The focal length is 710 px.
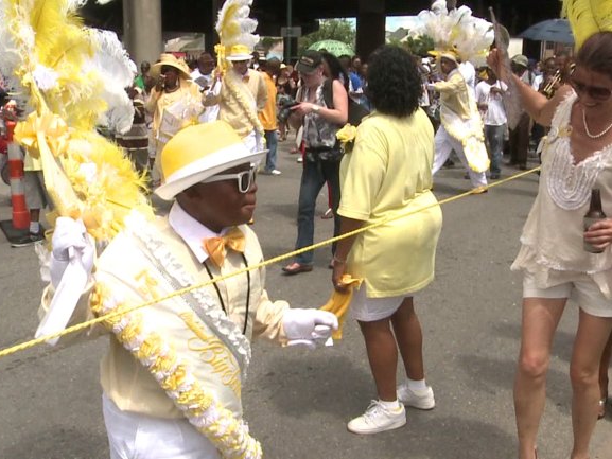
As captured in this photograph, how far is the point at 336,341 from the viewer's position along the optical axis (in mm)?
4606

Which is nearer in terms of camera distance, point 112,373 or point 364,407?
point 112,373

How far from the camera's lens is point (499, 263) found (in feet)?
21.6

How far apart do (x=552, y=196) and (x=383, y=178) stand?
76 cm

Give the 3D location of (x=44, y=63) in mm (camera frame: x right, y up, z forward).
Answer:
(-726, 462, 1991)

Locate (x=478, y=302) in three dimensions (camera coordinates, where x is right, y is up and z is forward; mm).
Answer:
(1347, -570, 5494)

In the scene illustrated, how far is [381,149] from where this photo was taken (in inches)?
127

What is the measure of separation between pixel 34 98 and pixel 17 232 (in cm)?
593

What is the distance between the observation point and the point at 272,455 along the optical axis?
338 centimetres

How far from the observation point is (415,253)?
336 cm

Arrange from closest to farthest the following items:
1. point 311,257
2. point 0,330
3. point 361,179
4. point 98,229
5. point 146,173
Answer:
point 98,229 < point 146,173 < point 361,179 < point 0,330 < point 311,257

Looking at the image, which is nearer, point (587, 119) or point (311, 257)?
point (587, 119)

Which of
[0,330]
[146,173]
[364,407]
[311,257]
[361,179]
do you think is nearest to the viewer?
[146,173]

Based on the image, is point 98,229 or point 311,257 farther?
point 311,257

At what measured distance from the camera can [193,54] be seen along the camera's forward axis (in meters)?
52.1

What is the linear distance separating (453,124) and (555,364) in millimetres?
4931

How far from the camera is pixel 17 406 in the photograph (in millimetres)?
3794

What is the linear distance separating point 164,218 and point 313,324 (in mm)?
619

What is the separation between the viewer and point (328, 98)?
235 inches

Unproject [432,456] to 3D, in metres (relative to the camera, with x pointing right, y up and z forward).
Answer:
(0.60, -1.08, 3.37)

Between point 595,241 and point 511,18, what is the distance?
126ft

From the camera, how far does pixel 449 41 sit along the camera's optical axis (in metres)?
8.44

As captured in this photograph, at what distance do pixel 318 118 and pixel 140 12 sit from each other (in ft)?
54.1
